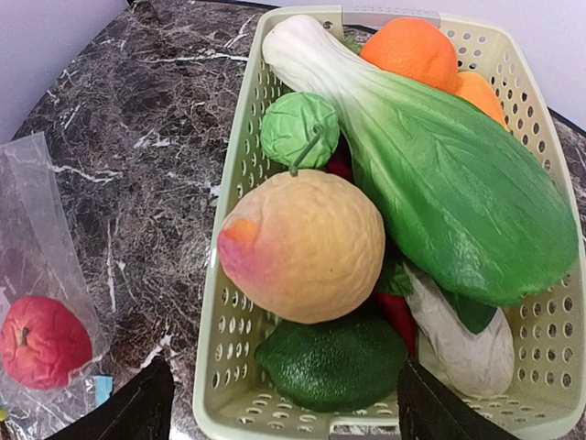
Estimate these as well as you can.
[request] How far to the side of the end effector does the red apple at 46,344 lie (mm)? Reply in plain English.
[reply] The lateral offset of the red apple at 46,344 from the gripper fingertips is 149 mm left.
[request] How distant is the green fruit at 339,366 from the gripper fingertips (mm)? Reply in plain English.
[reply] The gap from the gripper tips to the green fruit at 339,366 is around 58 mm.
[request] Please say if the basket at 236,405 is on the left or right of the tool. Reply in plain English.
[reply] With the gripper as reference, the basket at 236,405 sits to the left.
[request] How far forward until the jaws are level with the basket at 236,405 (mm)? Reply in plain English.
[reply] The forward distance from the fingertips along the gripper's pointing direction to the basket at 236,405 is 29 mm.
